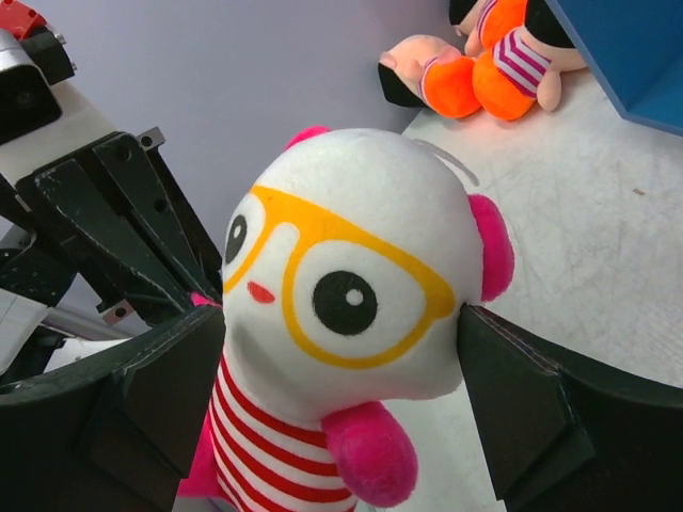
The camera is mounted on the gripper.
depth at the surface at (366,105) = 662mm
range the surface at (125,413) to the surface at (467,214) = 112mm
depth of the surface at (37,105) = 196mm
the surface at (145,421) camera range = 91mm
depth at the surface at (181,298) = 204mm
